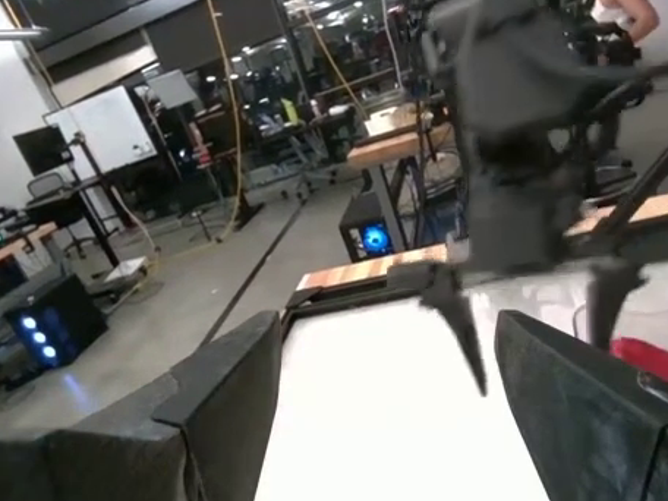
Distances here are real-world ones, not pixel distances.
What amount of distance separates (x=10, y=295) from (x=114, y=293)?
82.2 centimetres

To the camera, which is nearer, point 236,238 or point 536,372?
point 536,372

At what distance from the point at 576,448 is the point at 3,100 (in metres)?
5.497

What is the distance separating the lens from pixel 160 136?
173.26 inches

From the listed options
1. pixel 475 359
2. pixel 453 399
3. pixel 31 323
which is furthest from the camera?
pixel 31 323

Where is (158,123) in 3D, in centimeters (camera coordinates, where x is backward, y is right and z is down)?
(-437.3, -160.0, -116.1)

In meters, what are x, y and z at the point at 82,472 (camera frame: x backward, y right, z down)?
(-0.040, -0.021, 0.018)

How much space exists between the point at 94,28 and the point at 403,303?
203.47 inches

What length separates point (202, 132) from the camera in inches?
171.23

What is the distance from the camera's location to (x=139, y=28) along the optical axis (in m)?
4.666

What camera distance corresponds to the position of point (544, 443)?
8.4 cm

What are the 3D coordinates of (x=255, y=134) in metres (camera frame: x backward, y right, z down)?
(-4.508, -0.737, -1.101)

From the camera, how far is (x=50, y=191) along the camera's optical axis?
3525mm

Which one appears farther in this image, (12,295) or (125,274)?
(125,274)

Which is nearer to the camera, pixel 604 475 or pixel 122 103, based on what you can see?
pixel 604 475

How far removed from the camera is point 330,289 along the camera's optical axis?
908 mm

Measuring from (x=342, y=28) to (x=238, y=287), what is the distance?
2.567 meters

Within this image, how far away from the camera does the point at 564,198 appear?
0.254m

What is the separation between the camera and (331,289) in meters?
0.906

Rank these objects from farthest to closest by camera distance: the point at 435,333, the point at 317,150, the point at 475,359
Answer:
1. the point at 317,150
2. the point at 435,333
3. the point at 475,359

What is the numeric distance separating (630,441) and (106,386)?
2992 mm

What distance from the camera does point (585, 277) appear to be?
26.1 centimetres
